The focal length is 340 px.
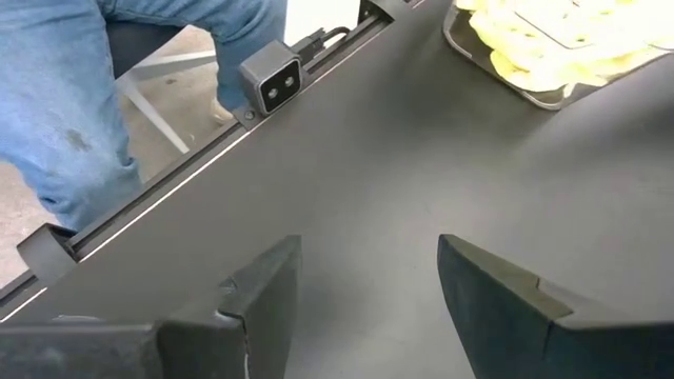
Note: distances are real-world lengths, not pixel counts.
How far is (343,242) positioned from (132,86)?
1.050 m

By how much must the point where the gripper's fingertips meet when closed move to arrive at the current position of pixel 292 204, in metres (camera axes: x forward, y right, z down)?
(0.171, -0.049, -0.008)

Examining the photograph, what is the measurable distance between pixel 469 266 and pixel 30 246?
12.20 inches

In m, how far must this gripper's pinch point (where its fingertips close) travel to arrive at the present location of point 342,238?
0.169

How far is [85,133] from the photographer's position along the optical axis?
59.3cm

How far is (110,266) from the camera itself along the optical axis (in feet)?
0.832

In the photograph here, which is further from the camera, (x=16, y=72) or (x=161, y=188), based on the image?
(x=16, y=72)

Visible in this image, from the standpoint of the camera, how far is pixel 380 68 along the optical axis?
1.067ft

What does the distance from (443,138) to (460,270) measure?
0.241 m

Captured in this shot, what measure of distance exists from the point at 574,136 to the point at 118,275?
0.416m

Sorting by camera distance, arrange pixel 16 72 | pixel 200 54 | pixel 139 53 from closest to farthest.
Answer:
pixel 16 72
pixel 139 53
pixel 200 54

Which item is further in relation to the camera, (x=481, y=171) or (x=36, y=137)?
(x=36, y=137)

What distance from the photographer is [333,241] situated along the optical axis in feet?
0.904

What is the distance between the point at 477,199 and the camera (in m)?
0.298

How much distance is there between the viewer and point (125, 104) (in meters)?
1.082

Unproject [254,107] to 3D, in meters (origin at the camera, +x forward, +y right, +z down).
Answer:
(0.293, -0.073, -0.073)

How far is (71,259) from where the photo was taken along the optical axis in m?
0.250

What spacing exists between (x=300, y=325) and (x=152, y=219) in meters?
0.143

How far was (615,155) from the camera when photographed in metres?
0.325

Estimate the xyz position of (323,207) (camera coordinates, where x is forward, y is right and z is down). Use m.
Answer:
(0.282, -0.013, 0.013)

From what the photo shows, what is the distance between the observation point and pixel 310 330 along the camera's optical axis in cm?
25.6

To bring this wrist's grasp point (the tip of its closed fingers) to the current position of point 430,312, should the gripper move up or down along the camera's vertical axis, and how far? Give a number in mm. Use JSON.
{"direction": "down", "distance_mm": 76}

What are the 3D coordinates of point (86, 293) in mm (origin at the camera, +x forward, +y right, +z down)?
(247, -185, 74)

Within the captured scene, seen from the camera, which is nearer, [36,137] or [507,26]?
[507,26]

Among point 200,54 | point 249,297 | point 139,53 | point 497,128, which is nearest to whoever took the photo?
point 249,297

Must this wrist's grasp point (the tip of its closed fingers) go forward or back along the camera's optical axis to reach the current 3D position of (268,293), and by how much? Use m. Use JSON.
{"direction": "back", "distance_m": 0.039}

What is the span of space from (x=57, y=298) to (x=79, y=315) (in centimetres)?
2.1
